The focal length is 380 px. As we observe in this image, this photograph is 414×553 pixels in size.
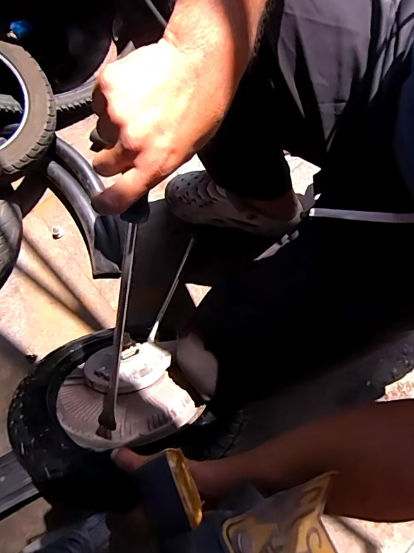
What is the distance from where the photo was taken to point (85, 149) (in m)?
0.866

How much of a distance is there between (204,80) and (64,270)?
63.9cm

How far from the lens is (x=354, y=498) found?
0.340m

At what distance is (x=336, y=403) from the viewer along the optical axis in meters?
0.759

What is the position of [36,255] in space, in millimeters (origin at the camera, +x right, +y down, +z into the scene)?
(-375, -46, 829)

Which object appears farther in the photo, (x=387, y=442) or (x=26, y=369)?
(x=26, y=369)

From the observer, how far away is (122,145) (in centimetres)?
28.3

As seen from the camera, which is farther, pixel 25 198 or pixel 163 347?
pixel 25 198

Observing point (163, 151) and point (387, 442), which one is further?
point (387, 442)

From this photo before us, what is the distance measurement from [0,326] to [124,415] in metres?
0.436

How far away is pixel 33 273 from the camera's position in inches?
32.26

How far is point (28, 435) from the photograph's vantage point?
1.553 ft

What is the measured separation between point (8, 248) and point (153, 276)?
30.0cm

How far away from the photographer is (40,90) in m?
0.773

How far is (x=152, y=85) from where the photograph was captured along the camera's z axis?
274 mm

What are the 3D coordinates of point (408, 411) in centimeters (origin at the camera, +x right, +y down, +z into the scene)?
(18.3, 12.3, 34.3)

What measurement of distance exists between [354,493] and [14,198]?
0.820 meters

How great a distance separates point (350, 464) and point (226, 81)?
347mm

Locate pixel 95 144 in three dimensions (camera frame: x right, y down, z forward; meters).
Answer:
(-0.256, -0.303, 0.870)

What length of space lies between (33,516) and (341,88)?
89.8cm

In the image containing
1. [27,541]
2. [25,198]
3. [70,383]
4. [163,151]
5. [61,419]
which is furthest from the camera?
[25,198]

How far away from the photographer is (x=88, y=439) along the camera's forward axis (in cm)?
51.0

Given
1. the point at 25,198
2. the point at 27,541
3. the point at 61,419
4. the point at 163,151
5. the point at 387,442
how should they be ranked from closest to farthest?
the point at 163,151 → the point at 387,442 → the point at 61,419 → the point at 27,541 → the point at 25,198
